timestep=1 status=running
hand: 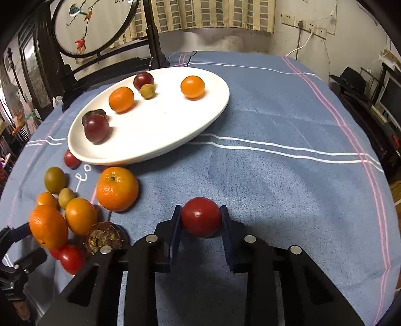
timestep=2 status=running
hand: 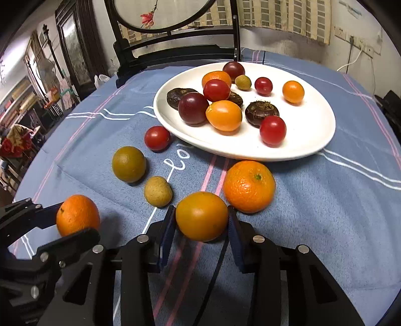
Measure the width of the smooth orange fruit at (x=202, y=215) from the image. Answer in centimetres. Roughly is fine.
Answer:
4
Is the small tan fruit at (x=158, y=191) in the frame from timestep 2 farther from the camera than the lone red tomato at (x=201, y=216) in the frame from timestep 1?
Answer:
yes
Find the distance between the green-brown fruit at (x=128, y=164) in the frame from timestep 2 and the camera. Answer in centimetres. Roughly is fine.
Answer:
14
